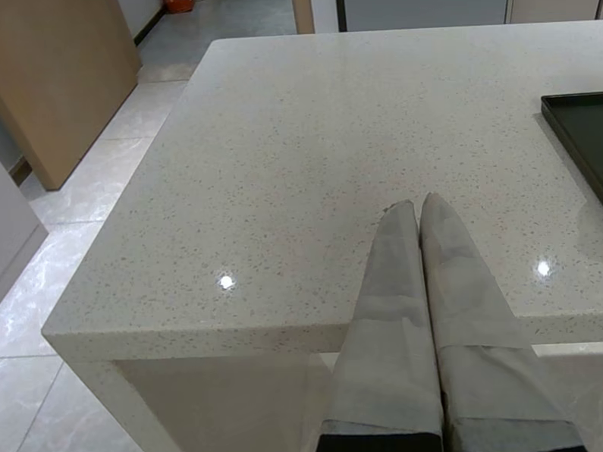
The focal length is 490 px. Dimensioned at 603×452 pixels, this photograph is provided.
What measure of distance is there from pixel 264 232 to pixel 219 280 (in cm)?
6.5

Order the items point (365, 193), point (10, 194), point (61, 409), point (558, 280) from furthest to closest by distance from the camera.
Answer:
point (10, 194)
point (61, 409)
point (365, 193)
point (558, 280)

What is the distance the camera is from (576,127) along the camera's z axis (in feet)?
1.688

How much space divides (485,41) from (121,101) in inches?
76.01

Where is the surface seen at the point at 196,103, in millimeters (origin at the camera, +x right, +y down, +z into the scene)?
(-127, -150, 638)

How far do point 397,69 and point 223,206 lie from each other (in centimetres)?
34.8

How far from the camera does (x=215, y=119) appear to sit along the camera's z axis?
1.982 ft

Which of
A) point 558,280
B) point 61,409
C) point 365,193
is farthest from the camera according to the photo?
point 61,409

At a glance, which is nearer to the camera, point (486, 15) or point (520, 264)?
point (520, 264)

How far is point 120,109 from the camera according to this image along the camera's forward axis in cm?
225.4

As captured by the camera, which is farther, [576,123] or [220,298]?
[576,123]

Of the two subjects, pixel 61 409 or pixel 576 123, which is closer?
pixel 576 123

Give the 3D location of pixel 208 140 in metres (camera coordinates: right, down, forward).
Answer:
(-0.099, -0.093, 0.564)

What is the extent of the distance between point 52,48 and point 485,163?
1.798 metres

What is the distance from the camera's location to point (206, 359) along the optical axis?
1.418 feet

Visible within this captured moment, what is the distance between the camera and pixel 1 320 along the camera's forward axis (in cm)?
135.2

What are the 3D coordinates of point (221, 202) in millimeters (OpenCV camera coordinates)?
(-72, -21, 475)

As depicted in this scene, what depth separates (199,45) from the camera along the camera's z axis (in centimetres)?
276.4

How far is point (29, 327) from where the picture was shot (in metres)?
1.319

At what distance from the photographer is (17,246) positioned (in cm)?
147.4

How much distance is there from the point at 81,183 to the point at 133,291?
1571 millimetres

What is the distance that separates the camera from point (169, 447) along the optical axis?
0.491 metres

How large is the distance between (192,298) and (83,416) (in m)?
0.870
